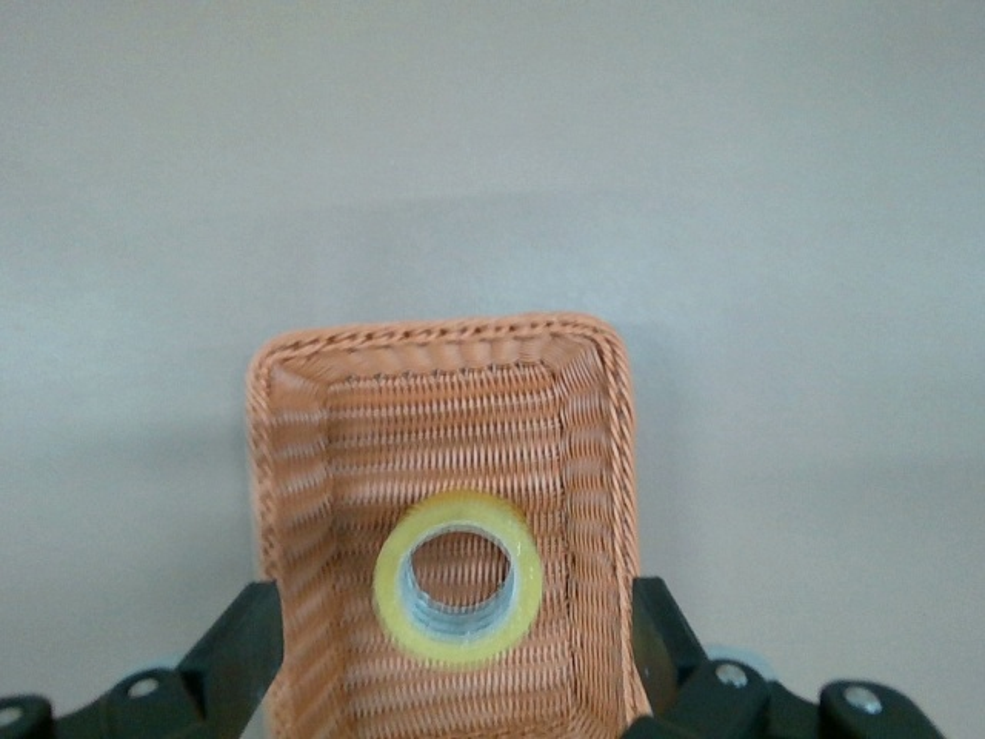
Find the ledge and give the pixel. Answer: No ledge visible.
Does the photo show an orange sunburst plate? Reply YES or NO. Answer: NO.
